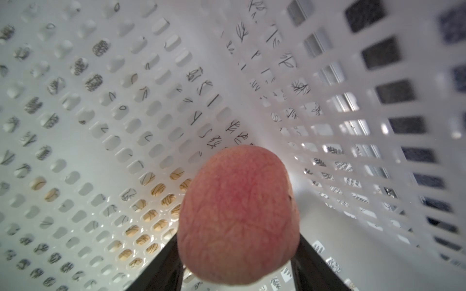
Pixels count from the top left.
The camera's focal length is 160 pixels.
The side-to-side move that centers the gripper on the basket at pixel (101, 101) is 3.1 in to the left.
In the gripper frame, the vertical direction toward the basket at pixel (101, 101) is up.
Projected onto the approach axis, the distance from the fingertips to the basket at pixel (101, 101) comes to 1.3 in.
